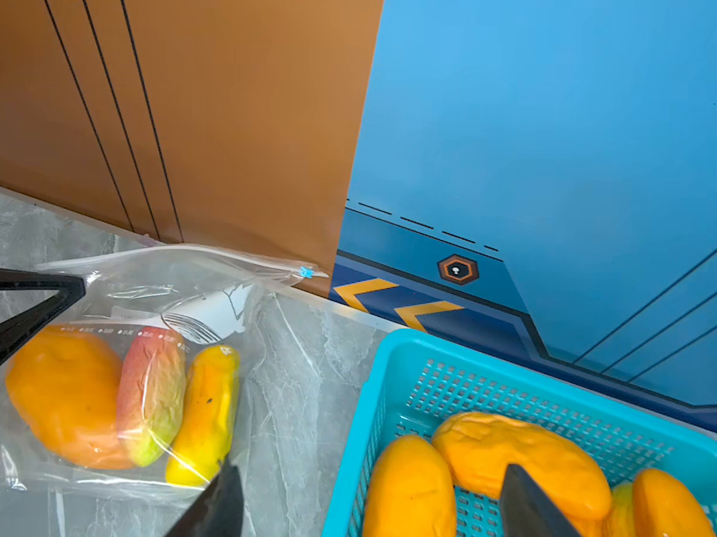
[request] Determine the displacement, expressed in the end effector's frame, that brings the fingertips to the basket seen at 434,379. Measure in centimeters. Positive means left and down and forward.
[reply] -5.9, 19.1, 24.5
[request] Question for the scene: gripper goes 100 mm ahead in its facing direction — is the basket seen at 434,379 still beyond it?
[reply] yes
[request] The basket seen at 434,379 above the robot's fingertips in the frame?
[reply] yes
